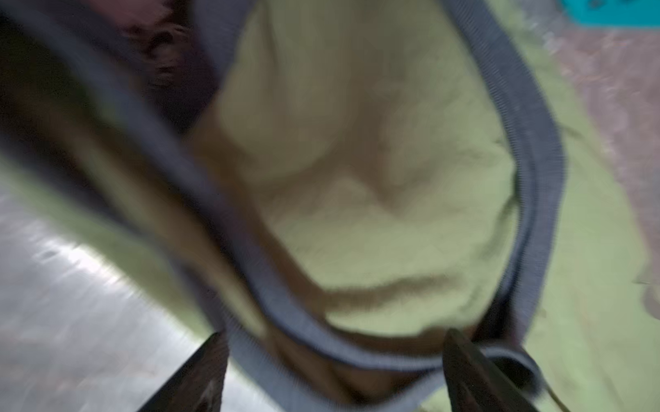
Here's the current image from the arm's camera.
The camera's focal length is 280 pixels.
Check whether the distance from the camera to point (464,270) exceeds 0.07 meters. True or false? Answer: True
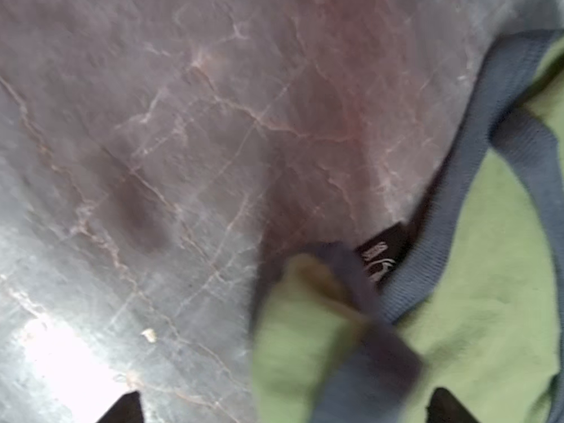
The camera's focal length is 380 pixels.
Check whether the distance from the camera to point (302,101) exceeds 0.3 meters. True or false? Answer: False
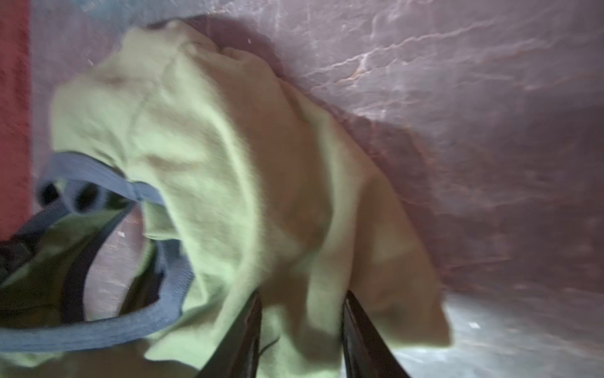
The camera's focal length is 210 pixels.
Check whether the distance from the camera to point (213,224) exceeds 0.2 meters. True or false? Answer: False
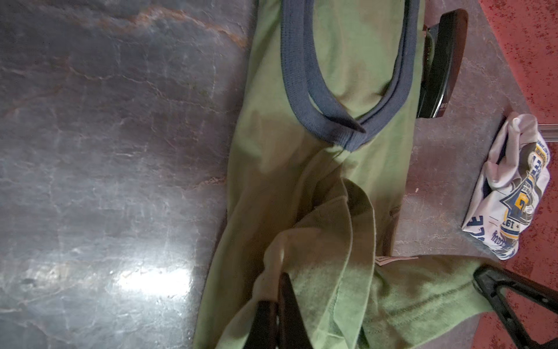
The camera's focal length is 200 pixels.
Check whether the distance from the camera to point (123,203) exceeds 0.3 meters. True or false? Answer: False
